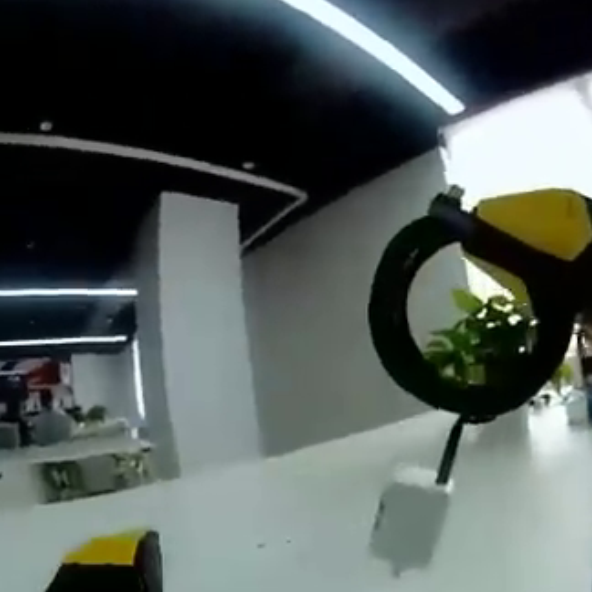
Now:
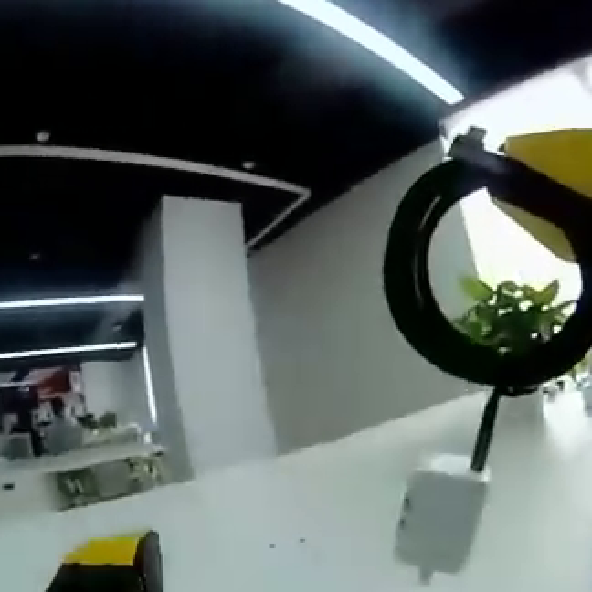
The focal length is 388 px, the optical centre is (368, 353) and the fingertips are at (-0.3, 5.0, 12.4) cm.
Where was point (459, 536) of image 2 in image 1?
[425, 543]
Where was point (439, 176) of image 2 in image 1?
[418, 230]
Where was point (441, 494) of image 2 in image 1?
[411, 503]
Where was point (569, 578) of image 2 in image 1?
[542, 582]
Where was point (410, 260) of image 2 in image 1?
[391, 309]
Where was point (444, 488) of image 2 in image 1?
[414, 498]
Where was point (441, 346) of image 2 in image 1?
[416, 377]
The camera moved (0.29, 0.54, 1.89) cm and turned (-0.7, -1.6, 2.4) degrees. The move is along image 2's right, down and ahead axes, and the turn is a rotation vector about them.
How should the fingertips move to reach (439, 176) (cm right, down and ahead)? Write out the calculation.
In image 1: (418, 230)
Lens distortion: too large to triangulate
Estimated depth ~ 14.9 cm
Right of the camera ~ 3.0 cm
Down from the camera ~ -7.5 cm
Offset = (right, down, depth) - fingertips = (3.0, -7.5, 14.9) - (-0.3, 5.0, 12.4) = (3.3, -12.5, 2.5) cm
Between the fingers? no
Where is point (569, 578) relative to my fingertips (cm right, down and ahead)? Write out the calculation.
In image 1: (542, 582)
Lens distortion: too large to triangulate
Estimated depth ~ 20.5 cm
Right of the camera ~ 13.7 cm
Down from the camera ~ 15.3 cm
Offset = (right, down, depth) - fingertips = (13.7, 15.3, 20.5) - (-0.3, 5.0, 12.4) = (14.0, 10.3, 8.1) cm
Between the fingers? no
